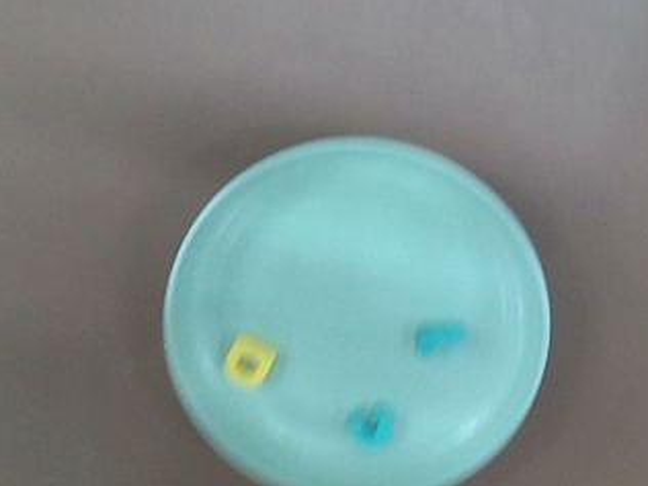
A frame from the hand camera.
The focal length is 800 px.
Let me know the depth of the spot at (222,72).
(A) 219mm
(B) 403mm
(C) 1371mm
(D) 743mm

B

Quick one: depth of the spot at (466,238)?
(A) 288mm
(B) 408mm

B

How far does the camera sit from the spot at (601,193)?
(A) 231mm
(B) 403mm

B

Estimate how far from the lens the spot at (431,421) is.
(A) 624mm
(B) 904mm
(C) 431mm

C

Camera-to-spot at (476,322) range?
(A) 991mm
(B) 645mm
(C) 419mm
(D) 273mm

C

